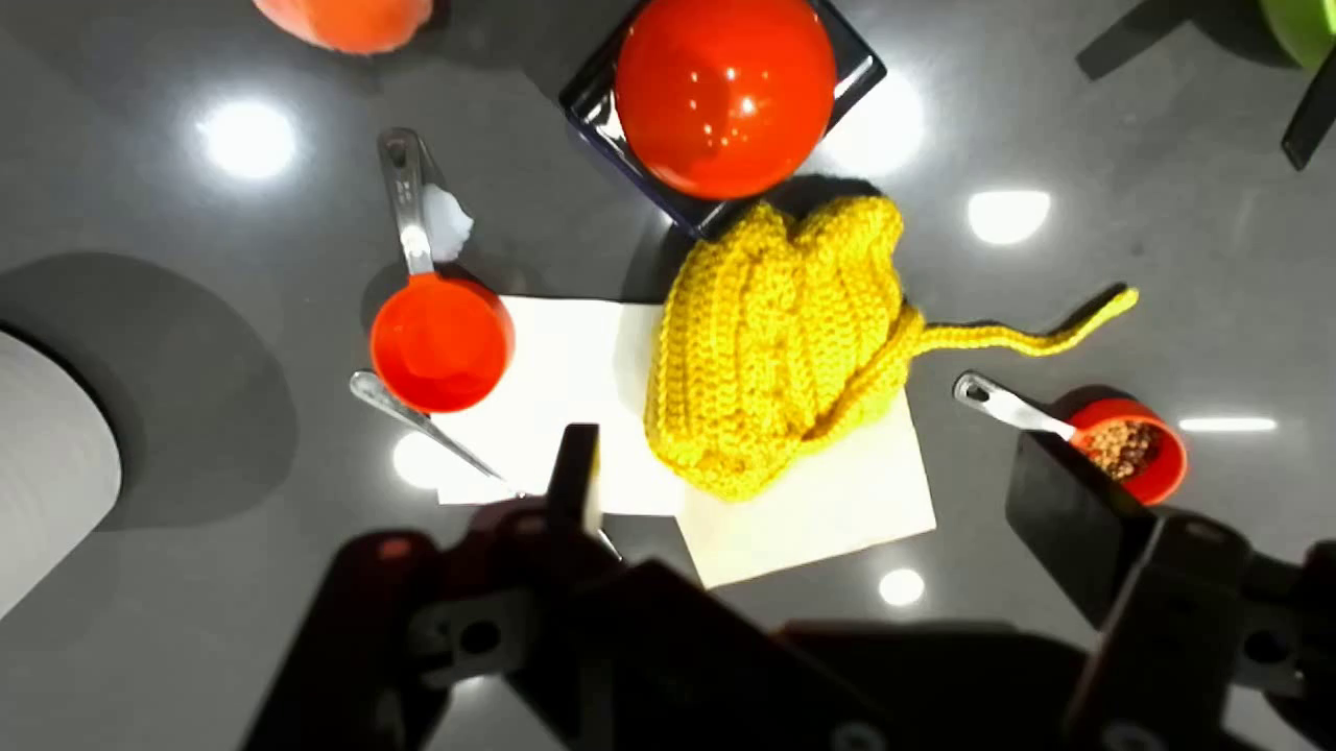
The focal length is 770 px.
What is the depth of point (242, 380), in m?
0.461
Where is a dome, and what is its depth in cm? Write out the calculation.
Location: (723, 99)
Edge pixels: (616, 100), (833, 100)
Size in the image = 833 - 616 = 217 px
Real size: about 8.6 cm
Distance from the camera = focal length * real size / size in the image = 770 * 8.6 / 217 = 30.5 cm
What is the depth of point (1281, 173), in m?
0.414
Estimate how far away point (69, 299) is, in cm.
43.7
